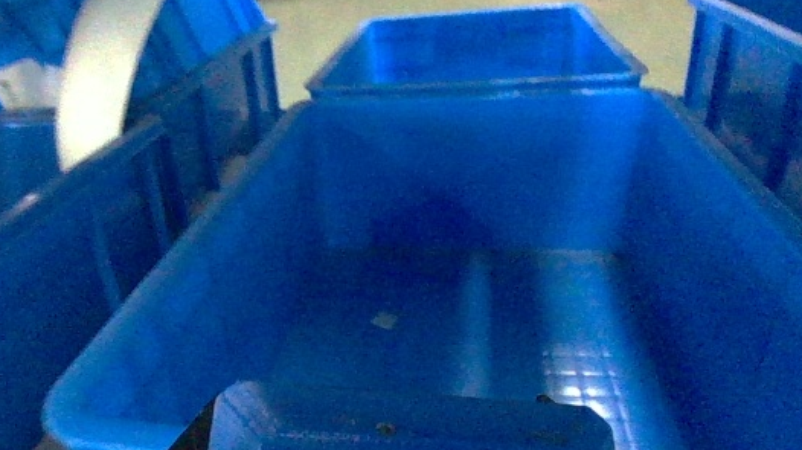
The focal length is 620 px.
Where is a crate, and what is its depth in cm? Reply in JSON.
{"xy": [545, 48], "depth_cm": 90.7}
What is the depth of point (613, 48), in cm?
65.0
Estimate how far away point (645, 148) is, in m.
0.508
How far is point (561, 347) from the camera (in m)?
0.488
